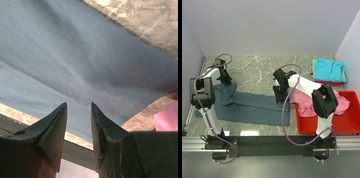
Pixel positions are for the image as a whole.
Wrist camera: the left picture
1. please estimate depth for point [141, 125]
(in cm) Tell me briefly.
From the viewpoint of this photo, point [141, 125] is 22.9 cm away.
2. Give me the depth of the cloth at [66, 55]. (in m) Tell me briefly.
From where the picture was taken, the cloth at [66, 55] is about 0.169 m away.
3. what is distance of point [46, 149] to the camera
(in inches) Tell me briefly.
The distance between the lens and point [46, 149] is 2.9 in.
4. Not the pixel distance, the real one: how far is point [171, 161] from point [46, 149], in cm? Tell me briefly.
The real-world distance between point [171, 161] and point [46, 149] is approximately 6.1 cm.
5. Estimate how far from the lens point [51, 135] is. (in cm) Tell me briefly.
From the viewpoint of this photo, point [51, 135] is 8.5 cm away.
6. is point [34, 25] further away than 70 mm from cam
yes
